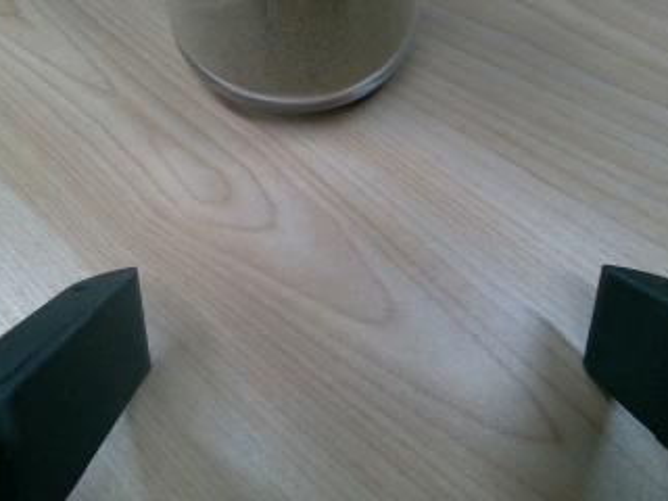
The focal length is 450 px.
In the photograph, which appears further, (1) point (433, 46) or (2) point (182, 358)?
(1) point (433, 46)

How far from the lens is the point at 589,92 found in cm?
17.9

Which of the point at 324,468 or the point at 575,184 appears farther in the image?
the point at 575,184

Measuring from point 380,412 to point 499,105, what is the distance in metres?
0.123

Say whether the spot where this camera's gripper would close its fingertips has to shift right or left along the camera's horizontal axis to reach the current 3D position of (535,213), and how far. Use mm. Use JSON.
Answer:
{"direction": "right", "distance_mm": 61}

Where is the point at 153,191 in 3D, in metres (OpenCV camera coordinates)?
(-0.062, -0.020, 0.154)

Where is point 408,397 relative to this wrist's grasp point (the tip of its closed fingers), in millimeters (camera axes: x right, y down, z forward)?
(14, 32, 13)

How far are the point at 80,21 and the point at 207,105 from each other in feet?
0.258

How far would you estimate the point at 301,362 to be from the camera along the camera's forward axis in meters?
0.129

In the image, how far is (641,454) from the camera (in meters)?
0.120

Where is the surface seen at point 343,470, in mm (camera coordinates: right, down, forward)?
(2, 57, 116)

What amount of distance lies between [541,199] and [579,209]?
0.041ft

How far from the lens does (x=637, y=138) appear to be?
0.554ft

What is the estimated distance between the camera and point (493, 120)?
0.564 feet

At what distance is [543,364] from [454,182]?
6.5 cm

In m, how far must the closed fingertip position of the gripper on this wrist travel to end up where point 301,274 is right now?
0.033

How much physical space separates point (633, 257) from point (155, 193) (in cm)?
15.8

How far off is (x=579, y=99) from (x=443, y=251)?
8.9cm

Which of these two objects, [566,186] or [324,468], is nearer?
[324,468]

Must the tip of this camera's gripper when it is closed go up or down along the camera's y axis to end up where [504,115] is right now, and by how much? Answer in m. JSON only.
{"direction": "up", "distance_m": 0.060}

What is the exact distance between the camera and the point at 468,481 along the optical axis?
11.6cm

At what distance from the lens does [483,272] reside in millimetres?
143

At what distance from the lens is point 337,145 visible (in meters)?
0.165

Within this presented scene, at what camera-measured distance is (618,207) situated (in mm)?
154

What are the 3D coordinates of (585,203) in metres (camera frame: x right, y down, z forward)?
(0.085, -0.016, 0.155)
